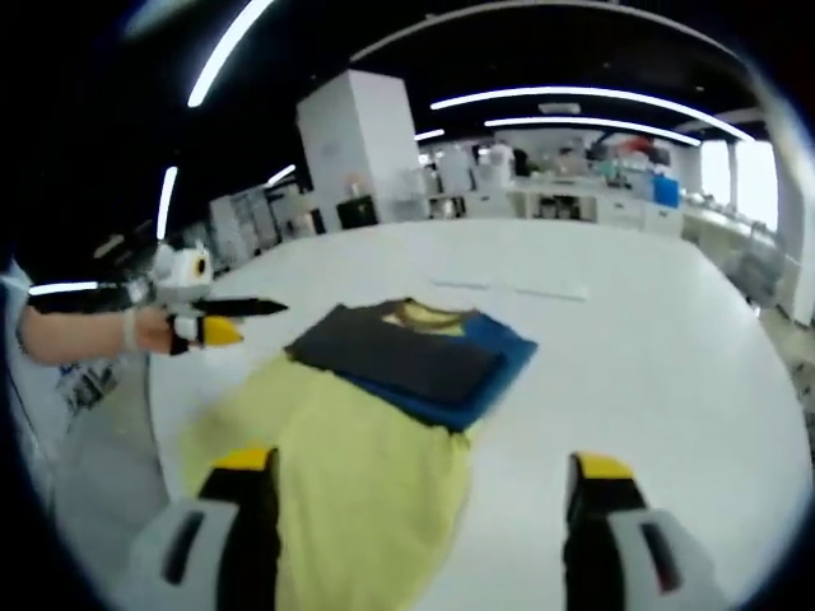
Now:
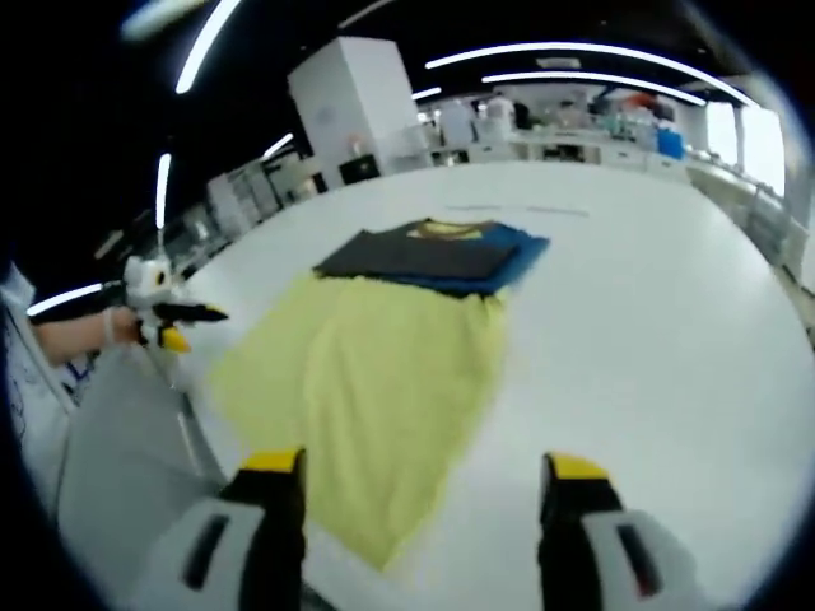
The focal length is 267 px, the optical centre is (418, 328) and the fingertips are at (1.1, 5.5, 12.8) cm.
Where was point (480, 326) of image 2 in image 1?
[442, 471]
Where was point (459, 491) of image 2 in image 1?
out of view
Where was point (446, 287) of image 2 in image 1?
[414, 409]
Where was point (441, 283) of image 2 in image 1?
[409, 402]
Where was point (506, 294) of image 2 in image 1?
[477, 429]
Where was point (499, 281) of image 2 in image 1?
[472, 412]
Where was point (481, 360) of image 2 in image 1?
[437, 515]
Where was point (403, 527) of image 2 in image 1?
out of view
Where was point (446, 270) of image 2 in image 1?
[417, 384]
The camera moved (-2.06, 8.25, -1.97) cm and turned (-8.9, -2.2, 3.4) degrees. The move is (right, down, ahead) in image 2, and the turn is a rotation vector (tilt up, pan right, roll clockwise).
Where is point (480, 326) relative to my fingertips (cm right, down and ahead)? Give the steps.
In image 1: (442, 471)
Lens distortion: too large to triangulate
Estimated depth ≈ 21.8 cm
Right of the camera = (x − centre x) × depth / focal length = (480 − 418) × 21.8 / 267 = 5.1 cm
Down from the camera = (y − centre y) × depth / focal length = (326 − 328) × 21.8 / 267 = -0.2 cm
From the fingertips = (right, down, depth) − fingertips = (5.1, -0.2, 21.8) − (1.1, 5.5, 12.8) = (4.0, -5.7, 9.0) cm
Between the fingers? no
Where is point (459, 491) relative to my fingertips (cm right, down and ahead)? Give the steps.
In image 1: out of view, so can't triangulate
Estimated depth ≈ 13.5 cm
Right of the camera ≈ 2.4 cm
Down from the camera ≈ 9.6 cm
From the fingertips = (right, down, depth) − fingertips = (2.4, 9.6, 13.5) − (1.1, 5.5, 12.8) = (1.3, 4.1, 0.7) cm
Between the fingers? no
